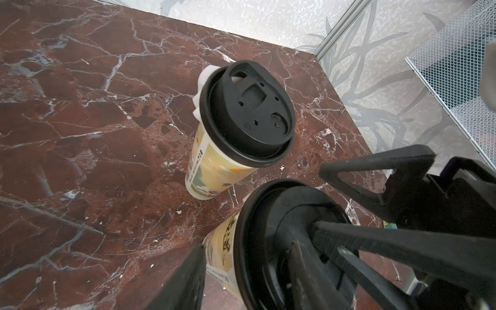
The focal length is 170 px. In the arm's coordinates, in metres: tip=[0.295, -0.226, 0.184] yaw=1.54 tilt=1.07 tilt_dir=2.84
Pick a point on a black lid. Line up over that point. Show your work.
Black lid: at (247, 111)
Spot straight below the gripper: (243, 253)
Error right in the image ≈ -0.005 m (measured parallel to the ground, though from here the point appears right of the landing spot)
Error up in the image ≈ 0.086 m
Image right, in the arm's axes = (cos(yaw), sin(yaw)) = (cos(1.54), sin(1.54)) = (0.031, 1.000)
Image up, in the arm's axes = (-sin(yaw), cos(yaw)) = (-1.000, 0.031)
Move = error right × image right + error up × image up = -0.005 × (0.031, 1.000) + 0.086 × (-1.000, 0.031) = (-0.086, -0.002) m
Goal = tip + move = (0.295, -0.226) + (-0.086, -0.002) = (0.209, -0.228) m
Length of the move = √((-0.086)² + (-0.002)²) = 0.086 m
Lined up to begin with (within 0.02 m)? 0.086 ≥ 0.02, so no
